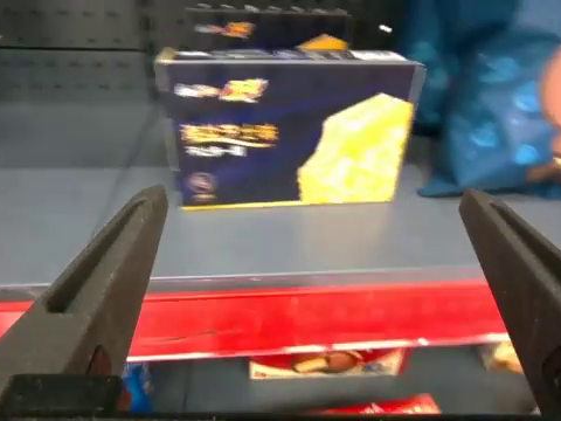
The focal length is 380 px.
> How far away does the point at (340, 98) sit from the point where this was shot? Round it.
0.24 m
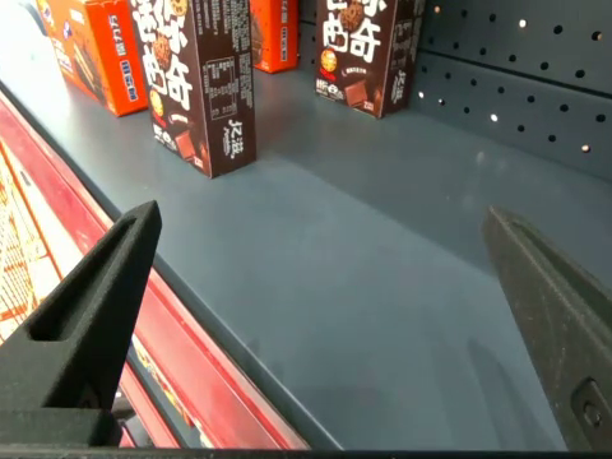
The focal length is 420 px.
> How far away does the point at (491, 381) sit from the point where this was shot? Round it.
0.21 m
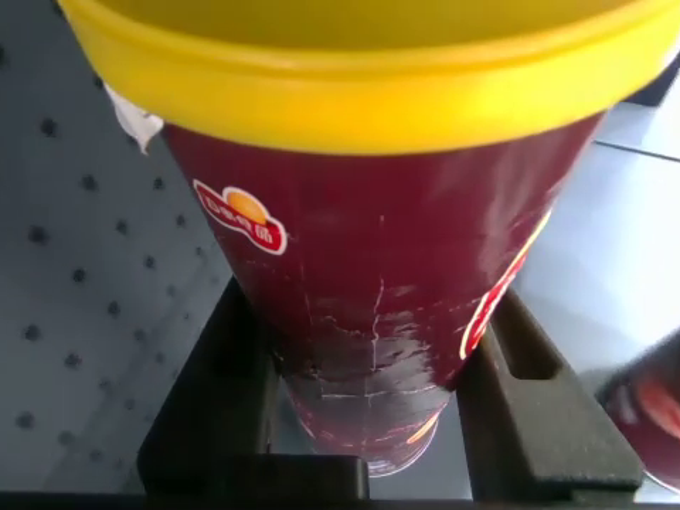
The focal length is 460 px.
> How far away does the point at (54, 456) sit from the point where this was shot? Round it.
0.18 m
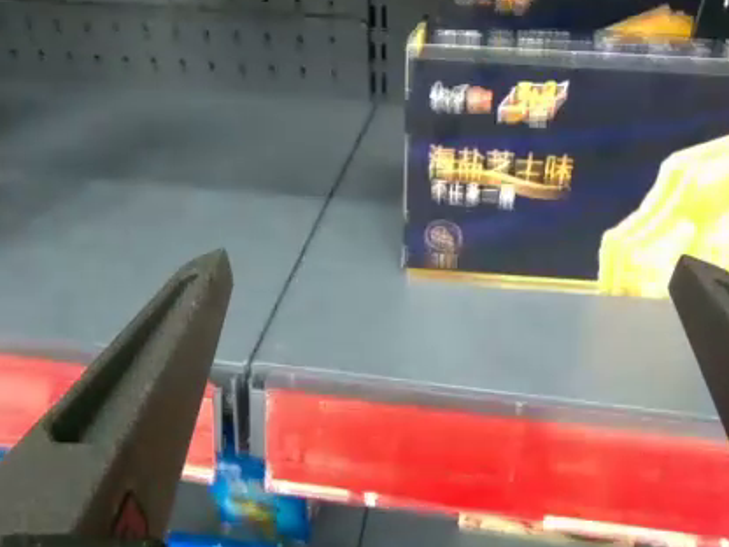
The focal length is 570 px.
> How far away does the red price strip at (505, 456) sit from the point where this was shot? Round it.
0.21 m
